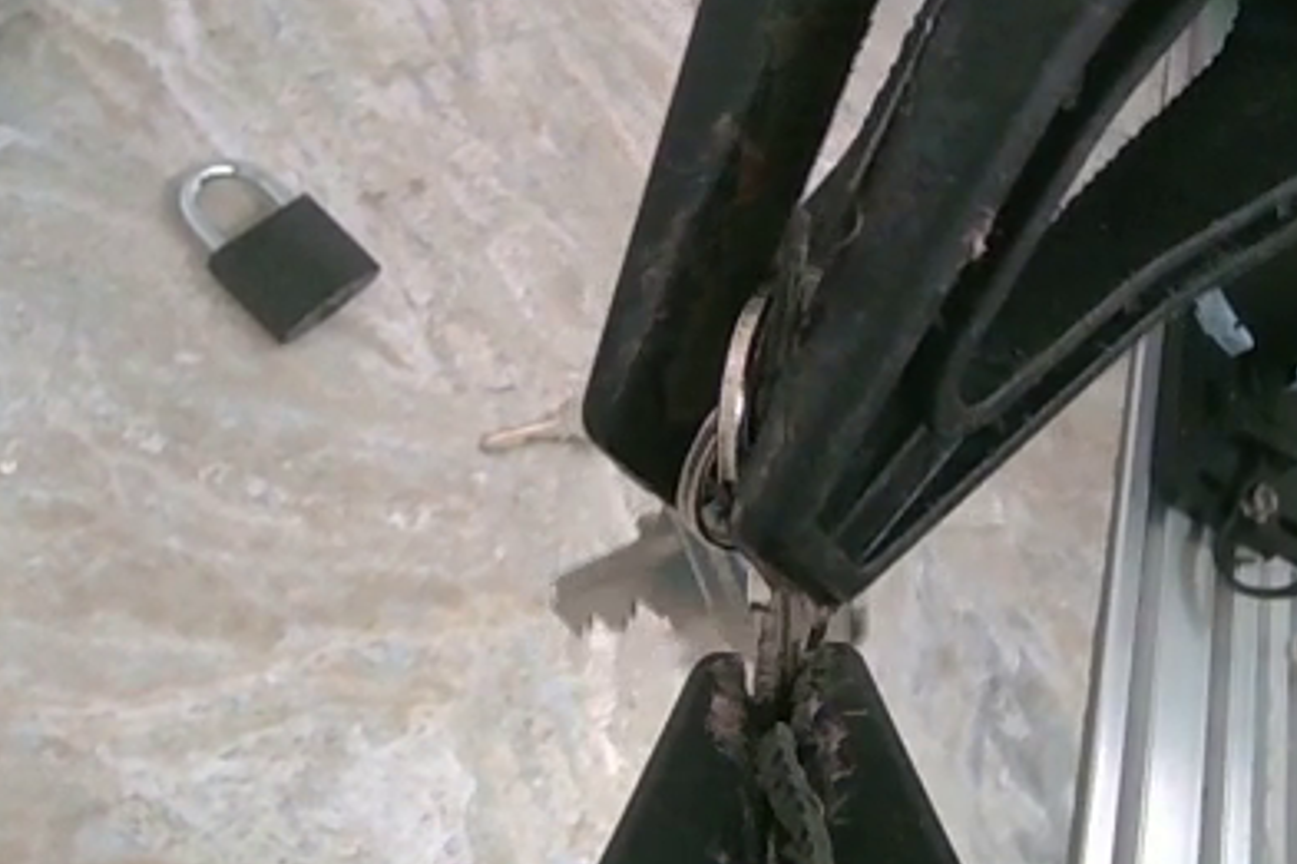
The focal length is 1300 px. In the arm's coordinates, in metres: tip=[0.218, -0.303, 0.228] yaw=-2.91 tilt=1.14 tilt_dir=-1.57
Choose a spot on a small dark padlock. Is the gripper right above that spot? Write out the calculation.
Small dark padlock: at (289, 269)
Going straight down, the gripper lands at: (772, 724)
Error right in the image: about -0.033 m
Error up in the image: about 0.162 m
Image right, in the arm's axes = (cos(yaw), sin(yaw)) = (cos(-2.91), sin(-2.91)) = (-0.973, -0.230)
Image up, in the arm's axes = (-sin(yaw), cos(yaw)) = (0.230, -0.973)
Move = error right * image right + error up * image up = -0.033 * (-0.973, -0.230) + 0.162 * (0.230, -0.973) = (0.069, -0.150) m
Target = tip + move = (0.218, -0.303) + (0.069, -0.150) = (0.287, -0.453) m
Distance to move = sqrt(0.069^2 + (-0.150)^2) = 0.165 m
Lined up (within 0.02 m)? 0.165 >= 0.02, so no
